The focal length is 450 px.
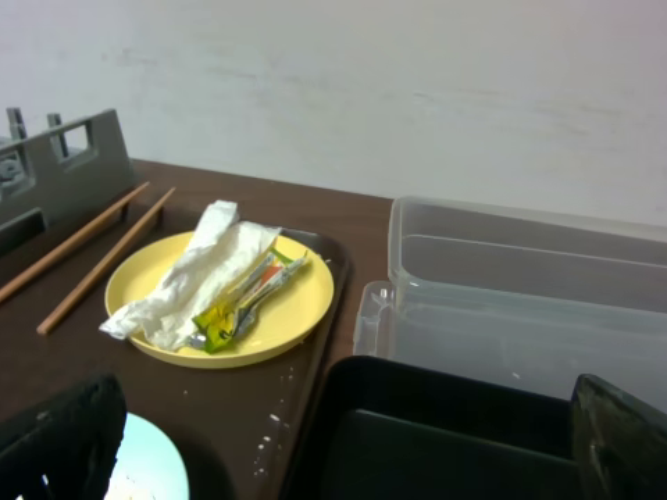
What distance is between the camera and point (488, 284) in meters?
0.39

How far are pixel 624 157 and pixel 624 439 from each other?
552mm

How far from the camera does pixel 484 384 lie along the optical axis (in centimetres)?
26.9

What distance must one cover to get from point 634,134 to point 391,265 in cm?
41.3

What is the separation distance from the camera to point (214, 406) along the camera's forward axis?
0.29 metres

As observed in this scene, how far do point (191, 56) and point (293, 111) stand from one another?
0.490 ft

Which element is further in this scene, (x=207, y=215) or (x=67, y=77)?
(x=67, y=77)

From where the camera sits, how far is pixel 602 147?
522 mm

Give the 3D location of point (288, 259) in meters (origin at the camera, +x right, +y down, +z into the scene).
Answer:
(-0.043, 0.009, 0.430)

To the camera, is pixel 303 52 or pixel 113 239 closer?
pixel 113 239

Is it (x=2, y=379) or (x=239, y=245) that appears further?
(x=239, y=245)

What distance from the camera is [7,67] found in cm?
63.9

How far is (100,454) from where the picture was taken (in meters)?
0.09

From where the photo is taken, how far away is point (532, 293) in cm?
38.6

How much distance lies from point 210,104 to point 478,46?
34.4cm

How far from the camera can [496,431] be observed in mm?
283

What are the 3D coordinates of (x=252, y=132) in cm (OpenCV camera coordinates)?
(-10.9, -15.8, 60.7)

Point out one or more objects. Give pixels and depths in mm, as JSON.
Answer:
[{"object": "white wall", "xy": [457, 84], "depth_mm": 525}, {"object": "brown tray", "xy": [303, 389], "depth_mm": 311}]
